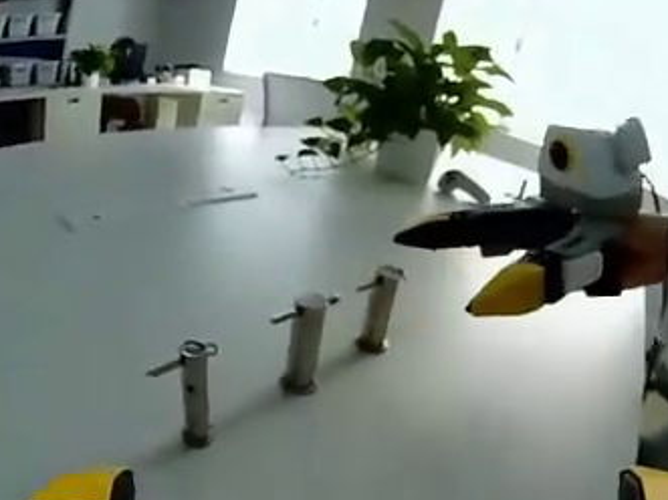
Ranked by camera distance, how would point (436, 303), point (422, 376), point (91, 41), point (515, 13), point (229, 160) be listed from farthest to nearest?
point (91, 41) → point (515, 13) → point (229, 160) → point (436, 303) → point (422, 376)

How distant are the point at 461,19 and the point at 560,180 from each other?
270.5cm

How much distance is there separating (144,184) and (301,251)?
0.312 m

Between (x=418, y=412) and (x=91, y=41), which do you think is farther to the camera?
(x=91, y=41)

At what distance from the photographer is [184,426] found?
8.67 inches

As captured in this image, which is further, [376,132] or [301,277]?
[376,132]

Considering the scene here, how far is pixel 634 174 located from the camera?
23.8cm

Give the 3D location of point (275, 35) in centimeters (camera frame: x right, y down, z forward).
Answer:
(-57.8, -203.1, 364.4)

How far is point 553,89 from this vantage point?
2.150 meters

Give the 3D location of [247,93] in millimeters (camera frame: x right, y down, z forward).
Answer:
(-874, -1559, 3992)

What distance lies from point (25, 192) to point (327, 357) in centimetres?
53.0

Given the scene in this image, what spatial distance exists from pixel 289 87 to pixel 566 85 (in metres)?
1.589

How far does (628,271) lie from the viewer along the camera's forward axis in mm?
256

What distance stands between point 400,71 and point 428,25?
2054 mm

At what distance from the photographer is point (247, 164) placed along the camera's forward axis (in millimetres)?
821

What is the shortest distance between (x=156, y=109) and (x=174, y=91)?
478mm

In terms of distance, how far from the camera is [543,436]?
255mm

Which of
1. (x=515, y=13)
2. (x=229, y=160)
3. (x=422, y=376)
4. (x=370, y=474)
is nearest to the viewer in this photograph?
(x=370, y=474)

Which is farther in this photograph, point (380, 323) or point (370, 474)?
point (380, 323)

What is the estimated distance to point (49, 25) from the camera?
3.582m

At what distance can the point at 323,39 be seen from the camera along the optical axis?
3283mm

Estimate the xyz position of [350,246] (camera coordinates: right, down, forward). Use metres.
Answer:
(0.019, -0.004, 0.513)

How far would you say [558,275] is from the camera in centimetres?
22.7
